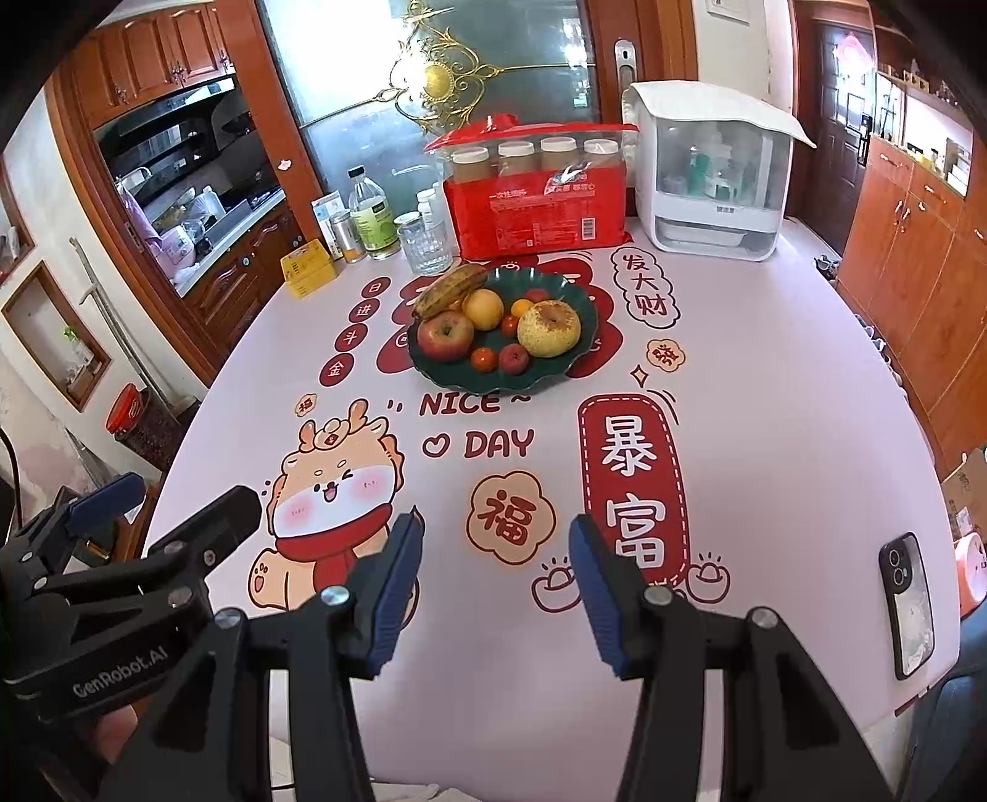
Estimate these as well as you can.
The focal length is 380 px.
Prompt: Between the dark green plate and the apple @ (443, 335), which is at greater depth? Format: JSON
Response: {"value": "dark green plate"}

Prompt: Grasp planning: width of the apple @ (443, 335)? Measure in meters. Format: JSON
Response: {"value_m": 0.07}

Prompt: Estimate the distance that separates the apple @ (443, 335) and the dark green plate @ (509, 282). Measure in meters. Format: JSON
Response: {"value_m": 0.16}

